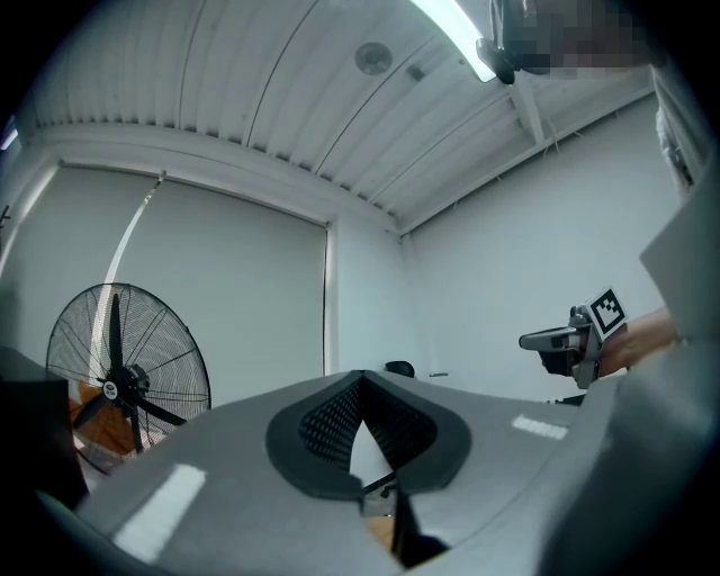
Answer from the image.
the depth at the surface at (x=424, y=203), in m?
1.91 m
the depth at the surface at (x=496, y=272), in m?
1.32 m
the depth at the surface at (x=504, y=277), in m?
1.26 m
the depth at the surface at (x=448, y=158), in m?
1.37 m
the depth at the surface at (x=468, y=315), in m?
1.47 m
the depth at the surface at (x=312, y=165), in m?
1.43 m
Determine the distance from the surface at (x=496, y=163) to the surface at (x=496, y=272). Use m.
1.13 m
